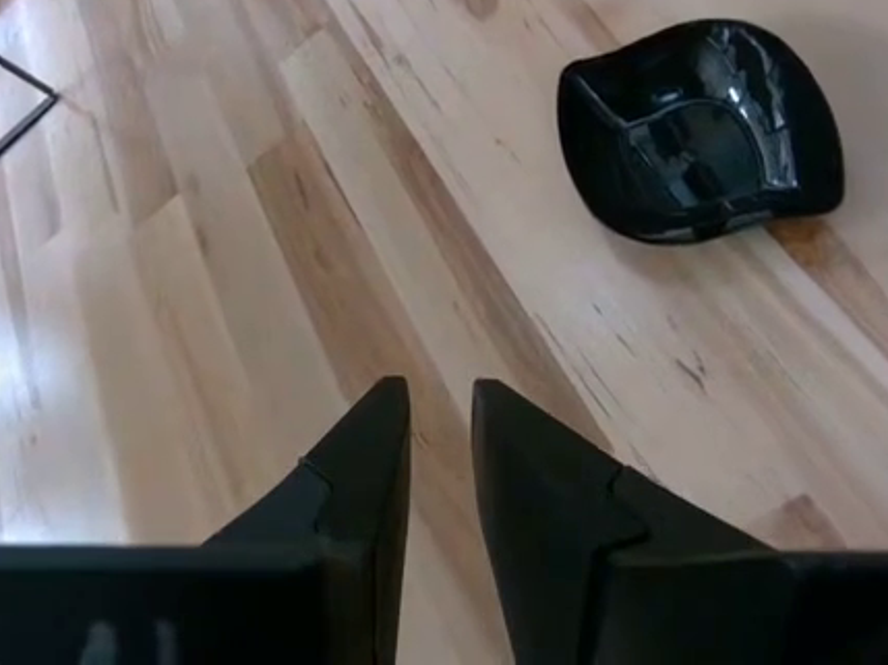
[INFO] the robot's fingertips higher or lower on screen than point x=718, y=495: higher
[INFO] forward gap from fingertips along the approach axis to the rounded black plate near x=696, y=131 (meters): 0.155
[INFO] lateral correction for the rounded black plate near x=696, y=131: right
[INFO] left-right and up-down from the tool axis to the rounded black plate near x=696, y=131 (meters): right: 0.103, up: 0.029
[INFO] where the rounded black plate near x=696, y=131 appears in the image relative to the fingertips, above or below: above
